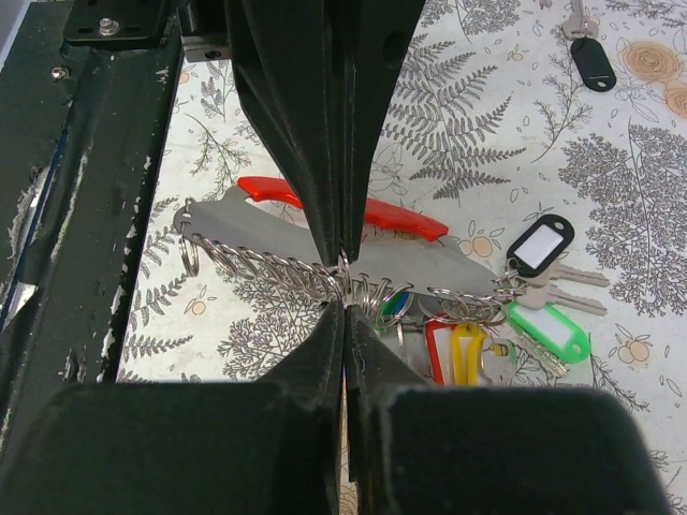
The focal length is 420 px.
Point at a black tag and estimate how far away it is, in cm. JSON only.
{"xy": [595, 69], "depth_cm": 28.7}
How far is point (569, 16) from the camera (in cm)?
31.0
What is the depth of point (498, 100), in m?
0.280
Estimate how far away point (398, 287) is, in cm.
17.4
